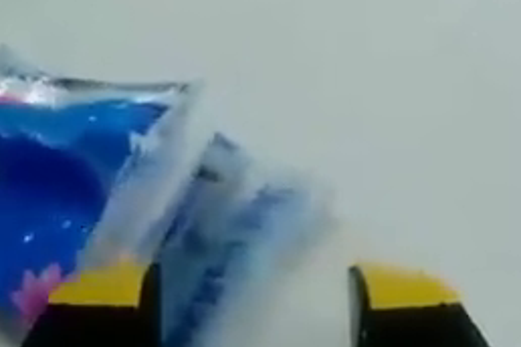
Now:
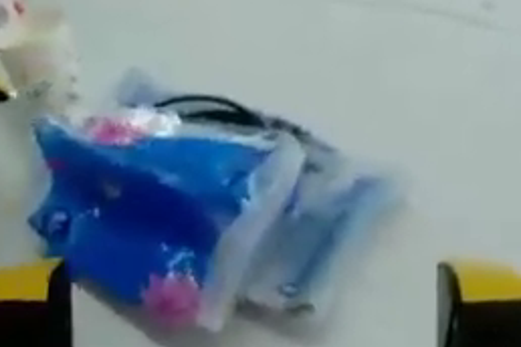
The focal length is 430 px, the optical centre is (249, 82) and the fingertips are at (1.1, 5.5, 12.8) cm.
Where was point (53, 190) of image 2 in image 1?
out of view
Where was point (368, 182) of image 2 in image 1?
[277, 196]
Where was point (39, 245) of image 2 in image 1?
out of view
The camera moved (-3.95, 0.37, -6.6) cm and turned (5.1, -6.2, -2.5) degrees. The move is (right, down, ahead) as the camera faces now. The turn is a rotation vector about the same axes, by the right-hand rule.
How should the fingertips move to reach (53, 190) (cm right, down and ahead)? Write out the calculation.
Match in image 1: out of view, so can't triangulate
Depth ≈ 22.4 cm
Right of the camera ≈ -11.3 cm
Down from the camera ≈ 6.2 cm
Offset = (right, down, depth) - fingertips = (-11.3, 6.2, 22.4) - (1.1, 5.5, 12.8) = (-12.4, 0.7, 9.6) cm
Would the fingertips close on that exact spot? no
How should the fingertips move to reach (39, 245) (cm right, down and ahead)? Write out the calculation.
Match in image 1: out of view, so can't triangulate
Depth ≈ 22.9 cm
Right of the camera ≈ -13.0 cm
Down from the camera ≈ 10.1 cm
Offset = (right, down, depth) - fingertips = (-13.0, 10.1, 22.9) - (1.1, 5.5, 12.8) = (-14.1, 4.6, 10.1) cm
Would the fingertips close on that exact spot? no
